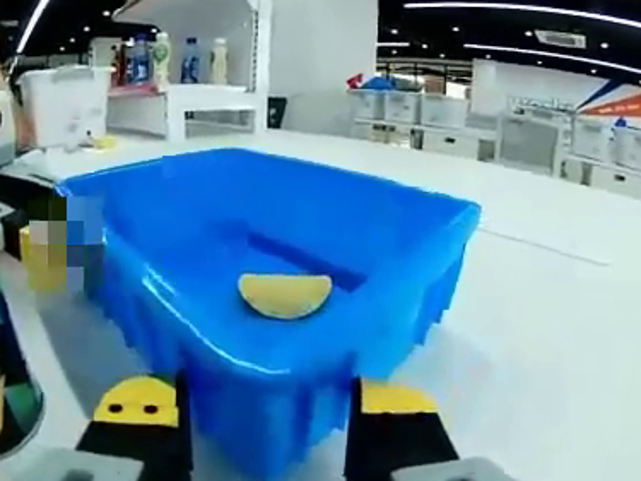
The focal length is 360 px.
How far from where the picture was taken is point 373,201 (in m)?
0.226

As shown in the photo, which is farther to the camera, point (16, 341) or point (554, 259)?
point (554, 259)

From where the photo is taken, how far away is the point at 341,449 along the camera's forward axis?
0.132m

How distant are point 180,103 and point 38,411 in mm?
986

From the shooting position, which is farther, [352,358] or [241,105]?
[241,105]

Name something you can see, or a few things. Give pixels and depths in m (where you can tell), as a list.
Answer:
- white table [600, 338]
- box [276, 380]: 0.078 m

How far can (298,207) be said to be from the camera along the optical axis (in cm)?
26.5

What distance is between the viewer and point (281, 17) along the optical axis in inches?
100.70

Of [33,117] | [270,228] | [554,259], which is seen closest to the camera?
[270,228]

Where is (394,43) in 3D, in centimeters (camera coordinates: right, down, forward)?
(129.1, -316.4, 519.6)

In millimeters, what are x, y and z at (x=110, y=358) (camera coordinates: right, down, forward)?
(-110, 67, 163)

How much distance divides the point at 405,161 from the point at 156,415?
0.820 m

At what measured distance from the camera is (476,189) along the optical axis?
1.988ft

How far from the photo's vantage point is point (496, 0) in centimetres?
358.5

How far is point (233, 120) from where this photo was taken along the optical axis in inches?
52.92

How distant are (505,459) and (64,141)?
3.759ft

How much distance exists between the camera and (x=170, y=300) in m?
0.100

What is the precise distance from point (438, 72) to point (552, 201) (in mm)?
5923
